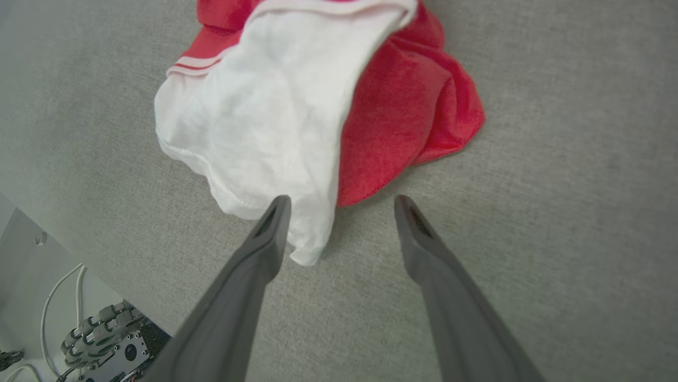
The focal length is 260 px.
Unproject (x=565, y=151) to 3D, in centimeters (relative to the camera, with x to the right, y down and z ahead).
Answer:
(11.5, -1.8, 12.5)

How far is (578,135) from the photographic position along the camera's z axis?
126 mm

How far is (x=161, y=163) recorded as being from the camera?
0.190 metres

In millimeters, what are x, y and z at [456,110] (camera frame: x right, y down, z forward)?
(60, -40, 130)

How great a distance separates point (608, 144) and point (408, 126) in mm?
101

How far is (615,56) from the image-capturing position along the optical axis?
0.427ft

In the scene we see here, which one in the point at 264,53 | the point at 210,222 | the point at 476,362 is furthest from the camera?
the point at 210,222

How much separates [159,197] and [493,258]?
8.67 inches

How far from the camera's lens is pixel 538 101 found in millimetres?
133

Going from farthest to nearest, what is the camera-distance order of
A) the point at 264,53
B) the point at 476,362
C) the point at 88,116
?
the point at 88,116
the point at 264,53
the point at 476,362

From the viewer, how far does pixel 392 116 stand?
0.401 ft

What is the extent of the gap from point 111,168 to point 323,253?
0.636 ft

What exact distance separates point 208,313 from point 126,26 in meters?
0.297

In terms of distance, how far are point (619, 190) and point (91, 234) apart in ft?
1.174

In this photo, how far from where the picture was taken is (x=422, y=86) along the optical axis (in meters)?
0.119

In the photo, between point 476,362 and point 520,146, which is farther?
point 520,146

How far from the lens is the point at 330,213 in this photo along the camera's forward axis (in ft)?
0.371

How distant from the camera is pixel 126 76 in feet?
0.704

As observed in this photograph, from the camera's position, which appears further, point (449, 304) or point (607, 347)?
point (607, 347)

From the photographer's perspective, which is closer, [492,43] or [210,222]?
[492,43]

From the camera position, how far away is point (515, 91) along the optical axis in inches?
5.39

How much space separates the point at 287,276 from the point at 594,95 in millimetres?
195

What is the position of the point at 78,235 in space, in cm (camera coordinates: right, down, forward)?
(-22.6, 4.2, 21.6)
